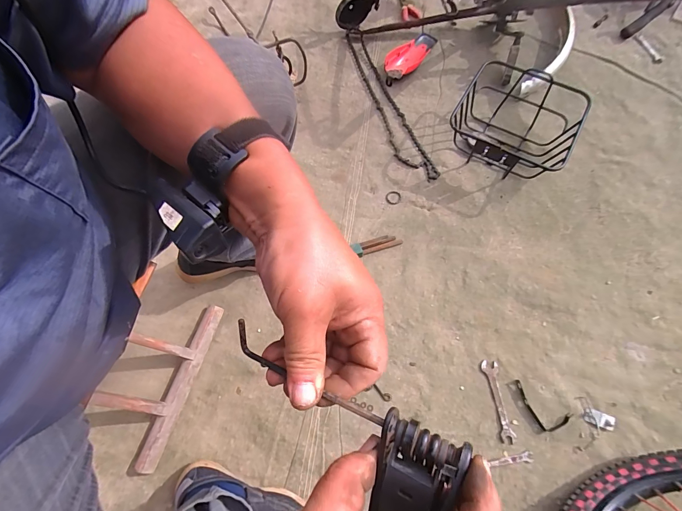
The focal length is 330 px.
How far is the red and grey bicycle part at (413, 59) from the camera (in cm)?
93.1
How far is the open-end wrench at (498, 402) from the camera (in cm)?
65.1
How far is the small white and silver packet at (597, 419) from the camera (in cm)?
63.4
